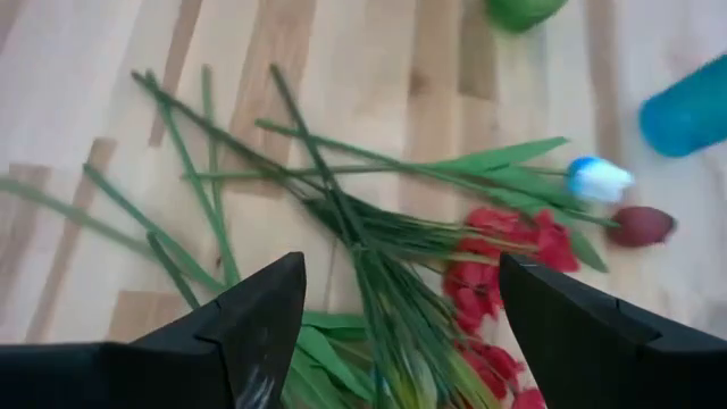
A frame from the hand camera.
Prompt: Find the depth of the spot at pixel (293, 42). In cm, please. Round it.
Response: about 30 centimetres

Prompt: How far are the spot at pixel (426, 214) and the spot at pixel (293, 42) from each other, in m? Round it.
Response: about 0.18 metres

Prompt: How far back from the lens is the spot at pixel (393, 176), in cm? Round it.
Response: about 28 centimetres

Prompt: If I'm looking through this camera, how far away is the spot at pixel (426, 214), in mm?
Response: about 281 millimetres

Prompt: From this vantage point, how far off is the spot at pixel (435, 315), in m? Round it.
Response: about 0.24 metres

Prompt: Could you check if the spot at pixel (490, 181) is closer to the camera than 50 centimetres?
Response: yes

